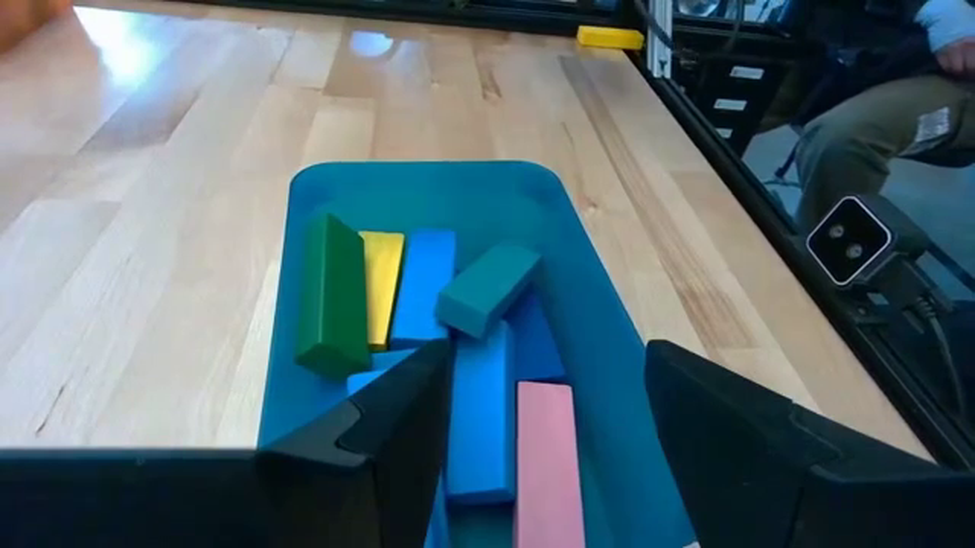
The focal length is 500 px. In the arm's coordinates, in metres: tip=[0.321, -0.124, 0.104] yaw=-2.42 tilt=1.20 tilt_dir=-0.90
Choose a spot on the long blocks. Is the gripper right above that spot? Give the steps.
Long blocks: pixel (483, 294)
Spot straight below the gripper: below the image
Gap right in the image: about -0.006 m
Gap up in the image: about 0.085 m
Image right, in the arm's axes = (cos(yaw), sin(yaw)) = (cos(-2.42), sin(-2.42)) = (-0.751, -0.661)
Image up, in the arm's axes = (-sin(yaw), cos(yaw)) = (0.661, -0.751)
Move = gap right * image right + gap up * image up = -0.006 * (-0.751, -0.661) + 0.085 * (0.661, -0.751) = (0.061, -0.060) m
Goal = tip + move = (0.321, -0.124) + (0.061, -0.060) = (0.382, -0.184) m
Length of the move = sqrt(0.061^2 + (-0.060)^2) = 0.086 m
Lined up (within 0.02 m)? 0.086 >= 0.02, so no
